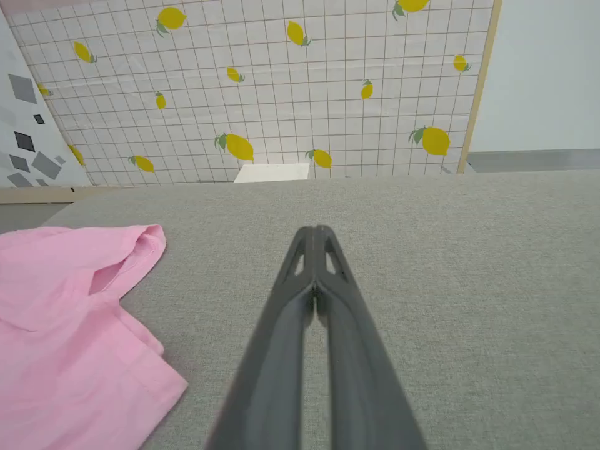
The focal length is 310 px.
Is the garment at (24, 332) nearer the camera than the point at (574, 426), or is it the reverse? The point at (574, 426)
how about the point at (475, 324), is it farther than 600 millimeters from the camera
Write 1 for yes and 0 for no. 0
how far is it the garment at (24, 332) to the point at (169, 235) 152 millimeters
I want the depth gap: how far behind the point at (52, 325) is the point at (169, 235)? 115 millimeters
